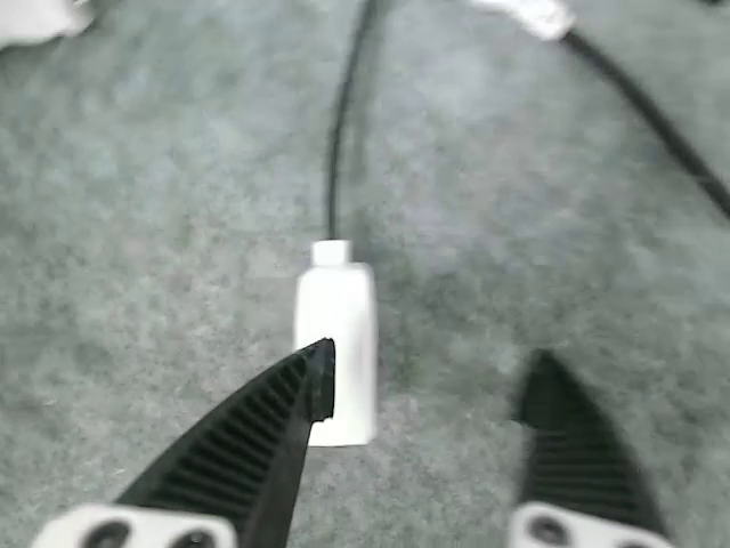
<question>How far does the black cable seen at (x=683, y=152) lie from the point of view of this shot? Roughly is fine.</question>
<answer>17 centimeters</answer>
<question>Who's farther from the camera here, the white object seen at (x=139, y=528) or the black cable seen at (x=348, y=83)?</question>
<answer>the black cable</answer>
